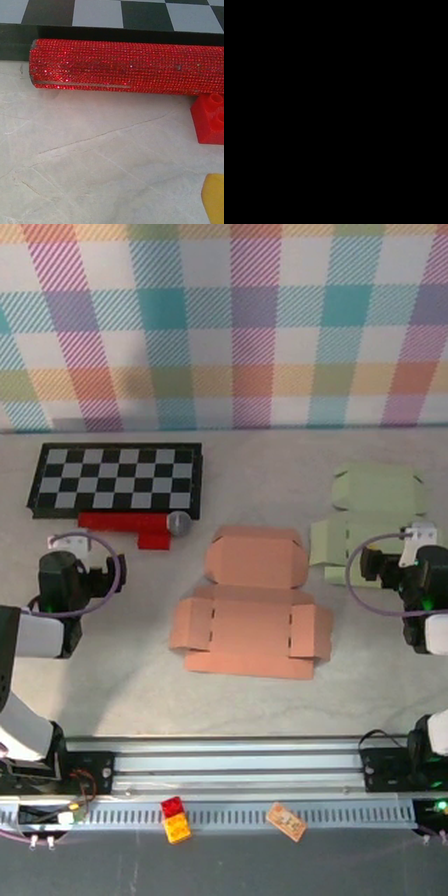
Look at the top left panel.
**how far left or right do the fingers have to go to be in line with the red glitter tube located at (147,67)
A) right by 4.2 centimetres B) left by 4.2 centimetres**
A)

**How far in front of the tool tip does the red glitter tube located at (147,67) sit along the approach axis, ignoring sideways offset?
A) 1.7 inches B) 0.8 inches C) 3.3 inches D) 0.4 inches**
C)

